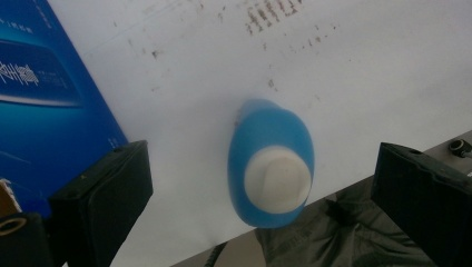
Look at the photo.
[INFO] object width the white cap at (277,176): 3.0 cm.
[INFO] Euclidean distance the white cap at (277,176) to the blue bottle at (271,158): 0.9 cm.
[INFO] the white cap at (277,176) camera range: 11.1 cm.
